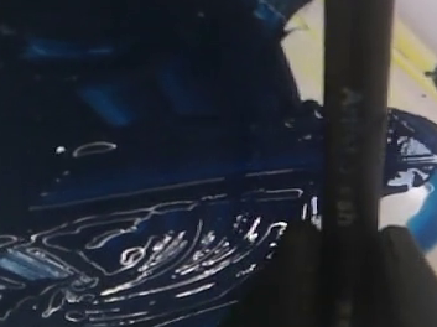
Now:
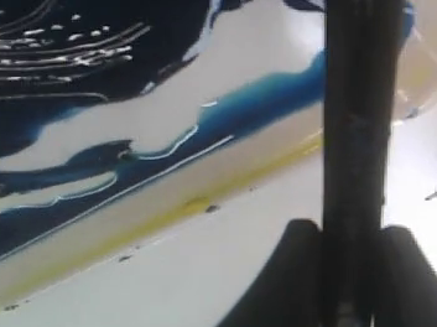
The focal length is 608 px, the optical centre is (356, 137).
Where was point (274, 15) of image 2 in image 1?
hidden
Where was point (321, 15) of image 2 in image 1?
[395, 206]
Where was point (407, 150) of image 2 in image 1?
out of view
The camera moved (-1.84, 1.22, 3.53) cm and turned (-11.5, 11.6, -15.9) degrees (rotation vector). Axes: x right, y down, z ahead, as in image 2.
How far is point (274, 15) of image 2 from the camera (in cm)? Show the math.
Match in image 1: hidden, so can't triangulate
Depth by eye ≈ 15.4 cm
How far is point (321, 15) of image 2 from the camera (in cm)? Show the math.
Match in image 1: (395, 206)
Lens distortion: small
With the camera's turn undone = (395, 206) rotated by (11.5, -11.6, 15.9) degrees = (269, 76)
Shift in y = 76 − 15 = 61 px
Pixels from centre = 76 − 137 = -61 px
Depth = (focal length × move down − pixels from centre × move ahead) ÷ shift = (608 × 1.22 − (-61) × 3.53) ÷ 61 = (741.76 − (-215.33)) ÷ 61 = 957.09 ÷ 61 = 15.7 cm
